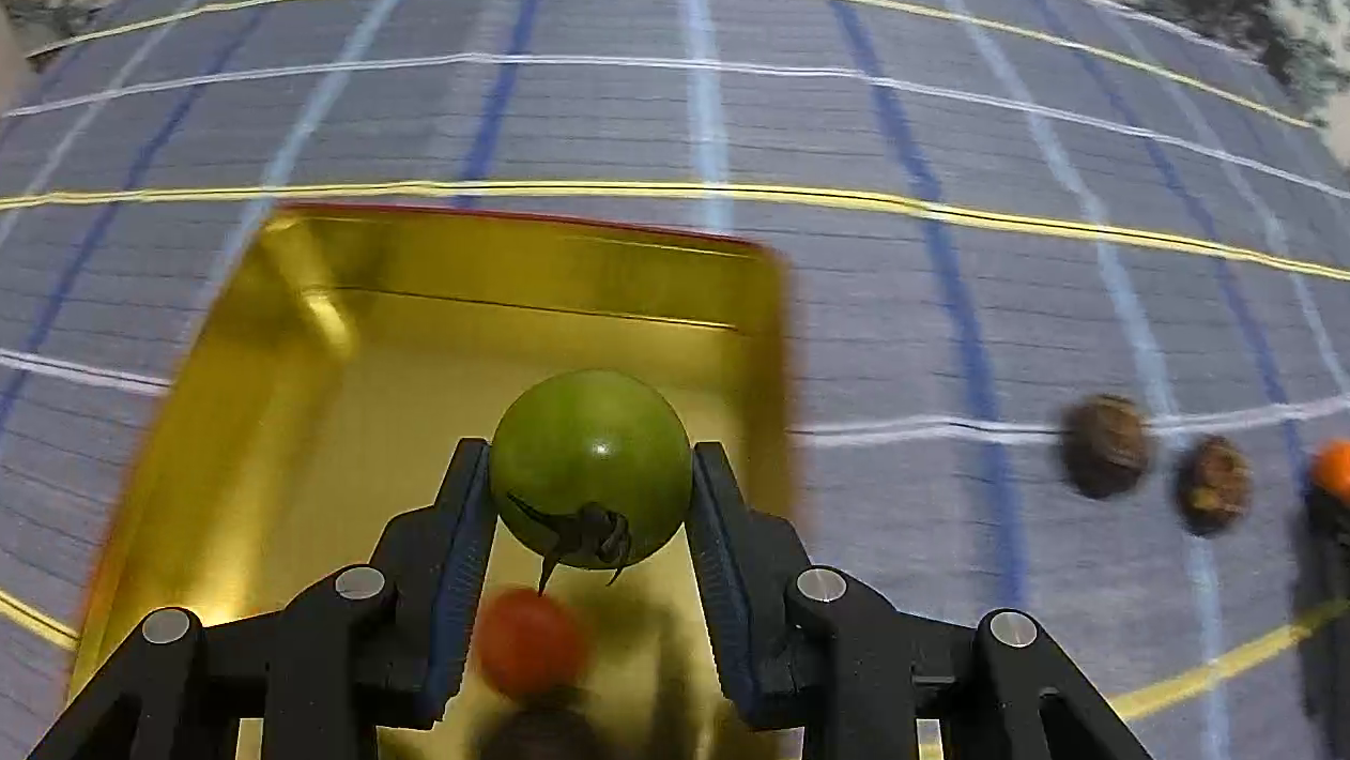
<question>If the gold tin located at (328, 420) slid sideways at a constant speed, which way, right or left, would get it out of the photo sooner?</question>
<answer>Left.</answer>
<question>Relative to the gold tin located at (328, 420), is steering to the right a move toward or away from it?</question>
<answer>Away from.</answer>
